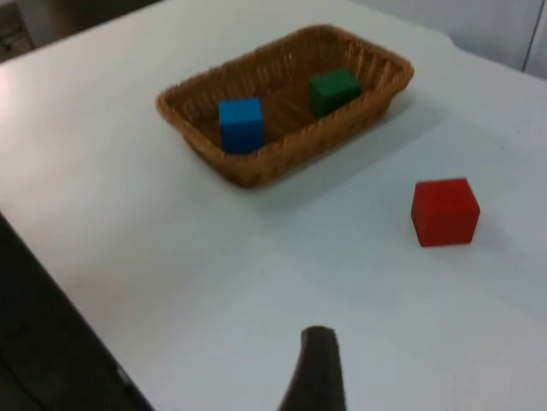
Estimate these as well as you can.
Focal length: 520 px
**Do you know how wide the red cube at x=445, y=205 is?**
I'd put it at 6.9 centimetres.

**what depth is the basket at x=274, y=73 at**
Roughly 73.1 centimetres.

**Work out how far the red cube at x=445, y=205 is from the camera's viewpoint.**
49.7 centimetres or so.

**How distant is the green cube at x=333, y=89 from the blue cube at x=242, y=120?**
Looks like 12.2 centimetres.

